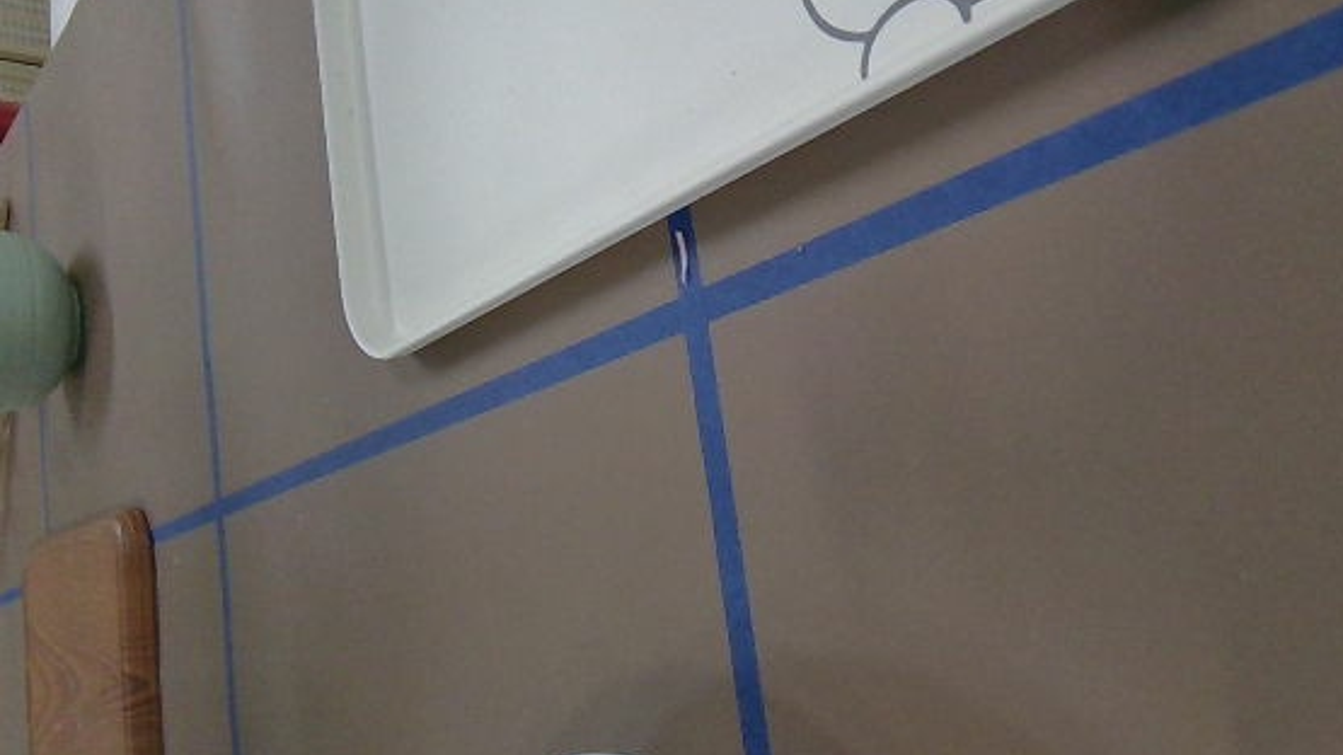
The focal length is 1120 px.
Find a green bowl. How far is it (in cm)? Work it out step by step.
Position in the image: (39, 303)
Edge pixels: (41, 250), (41, 400)
Size in the image = 400 - 250 = 150 px
True size ≈ 10.5 cm
Distance = focal length · true size / size in the image = 1120 · 10.5 / 150 = 78.4 cm
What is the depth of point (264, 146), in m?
0.540
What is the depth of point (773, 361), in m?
0.286
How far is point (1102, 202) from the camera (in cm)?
21.9
